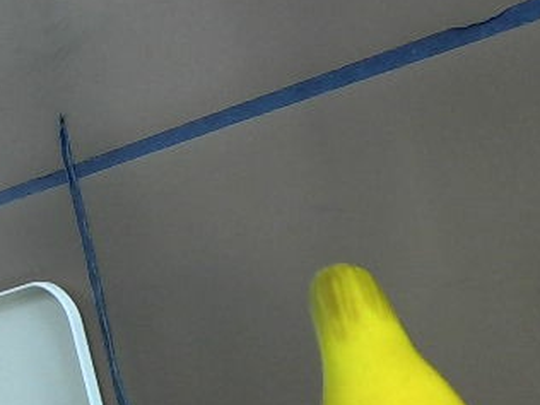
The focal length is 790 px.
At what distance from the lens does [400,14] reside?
38.1cm

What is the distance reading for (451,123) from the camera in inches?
14.66

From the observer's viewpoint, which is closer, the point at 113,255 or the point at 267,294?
the point at 267,294

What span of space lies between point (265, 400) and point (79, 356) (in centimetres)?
14.4

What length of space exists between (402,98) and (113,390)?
288 mm

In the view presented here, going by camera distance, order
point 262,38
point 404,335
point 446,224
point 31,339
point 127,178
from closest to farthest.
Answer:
1. point 404,335
2. point 446,224
3. point 262,38
4. point 127,178
5. point 31,339

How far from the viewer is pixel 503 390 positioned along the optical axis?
0.373 metres

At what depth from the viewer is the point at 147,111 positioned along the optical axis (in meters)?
0.492

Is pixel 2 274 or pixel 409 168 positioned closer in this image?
pixel 409 168

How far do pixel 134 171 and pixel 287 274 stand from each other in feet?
0.422

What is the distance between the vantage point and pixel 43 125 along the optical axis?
55.2cm

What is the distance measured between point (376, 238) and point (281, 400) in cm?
11.8

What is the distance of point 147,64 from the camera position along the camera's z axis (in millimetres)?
487

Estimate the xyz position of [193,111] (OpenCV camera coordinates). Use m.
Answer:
(-0.045, -0.054, 0.470)

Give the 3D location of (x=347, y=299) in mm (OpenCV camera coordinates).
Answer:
(16, 19, 157)

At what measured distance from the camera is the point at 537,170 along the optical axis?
0.350 meters

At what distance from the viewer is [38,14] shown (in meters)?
0.543

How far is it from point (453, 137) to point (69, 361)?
0.326 metres

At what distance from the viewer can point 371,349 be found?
0.477 feet

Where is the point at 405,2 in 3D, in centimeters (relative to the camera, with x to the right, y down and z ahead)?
(6.6, -9.8, 37.8)

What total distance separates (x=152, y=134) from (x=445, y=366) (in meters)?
0.225

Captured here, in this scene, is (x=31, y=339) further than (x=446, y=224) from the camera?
Yes

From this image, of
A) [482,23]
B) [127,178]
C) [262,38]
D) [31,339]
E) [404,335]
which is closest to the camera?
[404,335]
